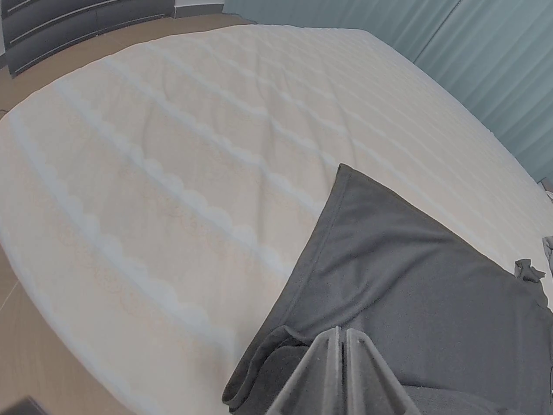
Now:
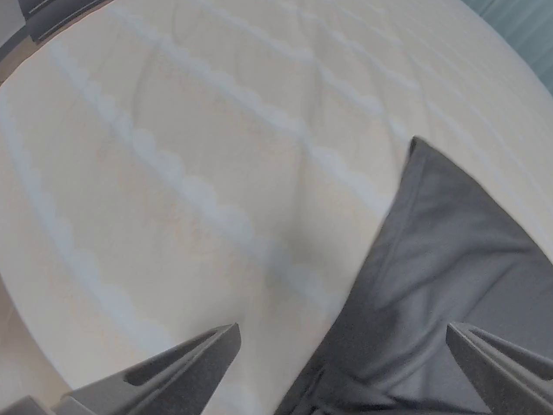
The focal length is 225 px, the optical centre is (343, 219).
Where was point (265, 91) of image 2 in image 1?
[235, 137]
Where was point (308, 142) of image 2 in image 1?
[266, 170]
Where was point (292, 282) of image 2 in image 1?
[258, 255]
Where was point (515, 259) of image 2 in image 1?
[436, 247]
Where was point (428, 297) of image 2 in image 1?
[357, 267]
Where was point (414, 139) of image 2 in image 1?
[340, 165]
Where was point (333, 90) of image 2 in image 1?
[282, 136]
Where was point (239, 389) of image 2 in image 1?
[222, 330]
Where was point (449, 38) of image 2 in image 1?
[377, 88]
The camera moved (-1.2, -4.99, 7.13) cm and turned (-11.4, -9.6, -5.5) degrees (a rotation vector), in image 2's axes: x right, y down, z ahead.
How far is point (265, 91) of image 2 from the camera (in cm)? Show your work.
Match in image 1: (235, 137)
Lens distortion: too large to triangulate
Depth by eye ≈ 15.9 cm
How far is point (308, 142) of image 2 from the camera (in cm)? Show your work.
Match in image 1: (266, 170)
Lens distortion: small
Without the rotation = (266, 170) rotated by (11.4, 9.6, 5.5) degrees = (310, 118)
Parallax in y = 118 - 142 = -24 px
Pixels from centre = 118 - 219 = -101 px
Depth = (focal length × move down - pixels from centre × move ahead) / parallax = (225 × (-4.99) - (-101) × 7.13) / (-24) = (-1122.75 - (-720.13)) / (-24) = -402.62 / (-24) = 16.8 cm
